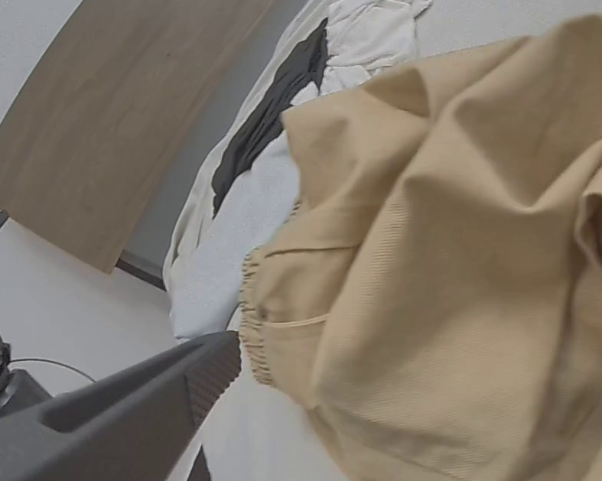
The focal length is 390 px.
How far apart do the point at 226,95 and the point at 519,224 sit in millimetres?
996

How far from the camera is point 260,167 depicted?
49.7 centimetres

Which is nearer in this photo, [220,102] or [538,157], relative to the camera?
[538,157]

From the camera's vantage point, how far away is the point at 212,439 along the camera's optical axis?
0.384m

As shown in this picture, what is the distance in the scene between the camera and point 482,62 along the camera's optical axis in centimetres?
14.4

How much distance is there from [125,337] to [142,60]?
69.4 centimetres

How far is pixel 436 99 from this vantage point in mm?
151

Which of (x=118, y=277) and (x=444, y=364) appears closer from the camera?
(x=444, y=364)

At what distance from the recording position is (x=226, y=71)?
37.07 inches

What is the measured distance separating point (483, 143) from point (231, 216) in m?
0.448

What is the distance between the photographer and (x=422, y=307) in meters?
0.108

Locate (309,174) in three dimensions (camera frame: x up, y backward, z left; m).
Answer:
(0.032, -0.199, -0.004)

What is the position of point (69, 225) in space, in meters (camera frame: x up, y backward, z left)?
(0.011, -0.917, 0.541)

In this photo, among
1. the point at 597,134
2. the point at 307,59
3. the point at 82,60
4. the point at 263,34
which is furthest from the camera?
the point at 263,34

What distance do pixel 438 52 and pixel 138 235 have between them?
895 millimetres

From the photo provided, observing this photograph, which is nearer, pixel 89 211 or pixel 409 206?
pixel 409 206

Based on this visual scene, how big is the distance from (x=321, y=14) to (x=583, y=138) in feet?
2.537

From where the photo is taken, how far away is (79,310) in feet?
3.365

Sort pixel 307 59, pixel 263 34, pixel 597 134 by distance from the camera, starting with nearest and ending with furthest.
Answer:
pixel 597 134, pixel 307 59, pixel 263 34

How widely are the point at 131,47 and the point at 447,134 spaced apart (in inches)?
38.82

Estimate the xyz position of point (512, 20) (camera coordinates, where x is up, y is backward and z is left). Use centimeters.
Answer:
(15.4, -22.3, -14.6)

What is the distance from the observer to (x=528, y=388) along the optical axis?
0.097 m

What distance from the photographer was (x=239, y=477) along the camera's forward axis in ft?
1.018
